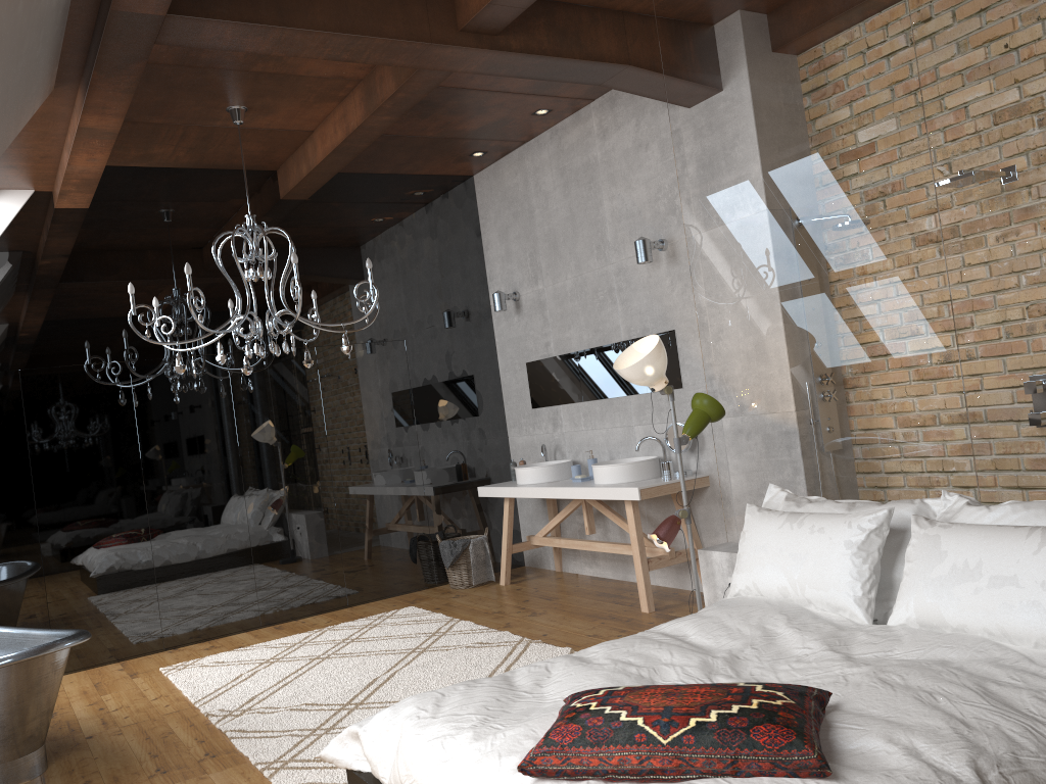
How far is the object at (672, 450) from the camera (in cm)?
569.3
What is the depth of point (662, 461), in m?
5.795
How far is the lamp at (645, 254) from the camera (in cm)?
572.8
